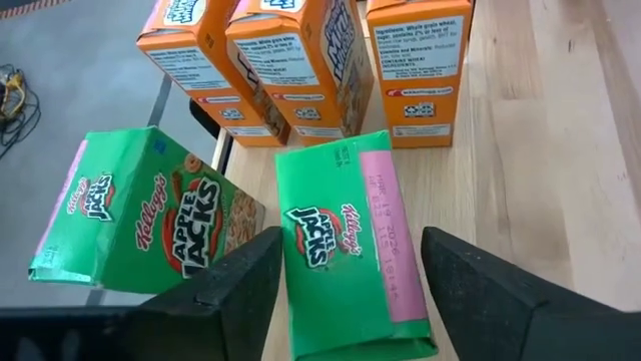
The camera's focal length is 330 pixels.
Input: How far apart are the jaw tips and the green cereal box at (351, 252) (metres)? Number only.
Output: 0.008
